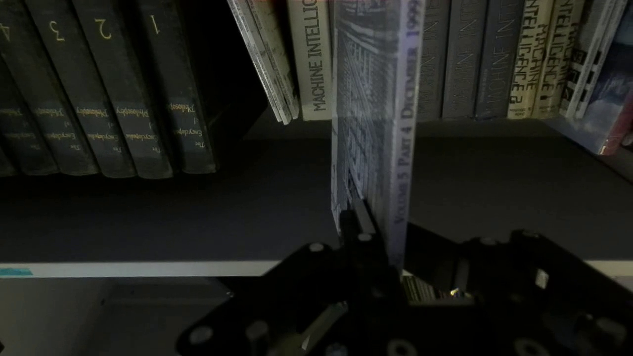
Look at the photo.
Input: For this image, determine the depth of the thin grey-and-white journal at <405, 113>. Use centimeters.
Output: Around 10.1 cm.
Input: is the spot at pixel <324, 17> further away than 30 cm from cam
Output: Yep.
Input: Distance of the spot at pixel <537, 181> from the lens, in centimeters?
Output: I'd say 48.3 cm.
